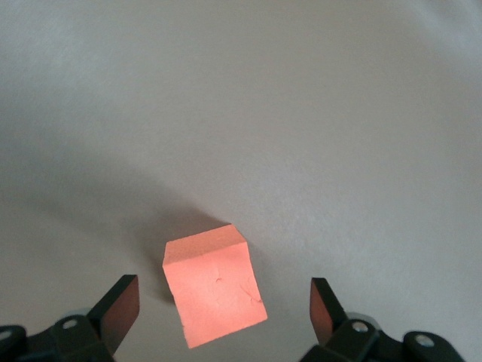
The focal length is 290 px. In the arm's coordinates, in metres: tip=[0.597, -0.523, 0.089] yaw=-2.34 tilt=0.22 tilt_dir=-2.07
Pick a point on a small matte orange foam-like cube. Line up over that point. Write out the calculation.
Small matte orange foam-like cube: pixel (206, 265)
Where the gripper would land: (218, 277)
Gap right in the image ≈ -0.008 m
Gap up in the image ≈ 0.008 m
Image right, in the arm's axes = (cos(yaw), sin(yaw)) = (cos(-2.34), sin(-2.34)) = (-0.696, -0.718)
Image up, in the arm's axes = (-sin(yaw), cos(yaw)) = (0.718, -0.696)
Move = gap right × image right + gap up × image up = -0.008 × (-0.696, -0.718) + 0.008 × (0.718, -0.696) = (0.011, 0.000) m
Goal = tip + move = (0.597, -0.523) + (0.011, 0.000) = (0.608, -0.523) m
Distance to move = √(0.011² + 0.000²) = 0.011 m
Lined up to begin with (within 0.02 m)? 0.011 < 0.02, so yes
